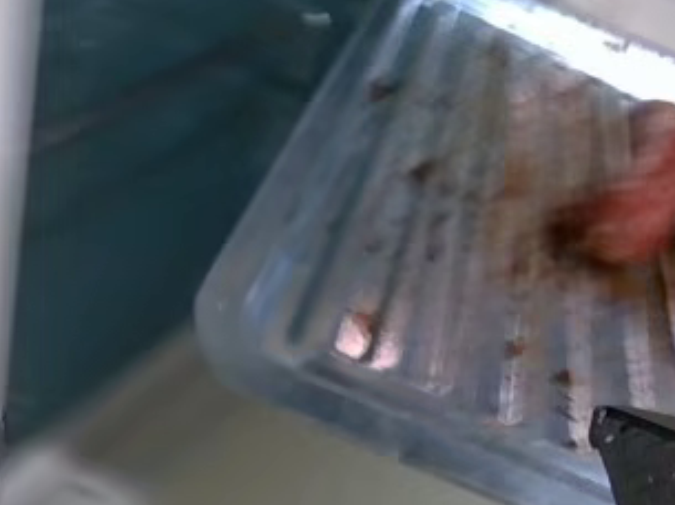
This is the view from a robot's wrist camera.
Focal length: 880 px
depth to point column 580, row 264: 8.8 inches.
dist point column 609, row 49 to point column 638, row 136: 2.5 inches.
farther item, point column 609, row 49 vs point column 295, row 266: Point column 609, row 49.
depth to point column 638, row 136: 11.1 inches.
far object point column 572, row 34 vs point column 614, row 149: Point column 572, row 34.
distance camera to point column 583, row 189: 9.8 inches.
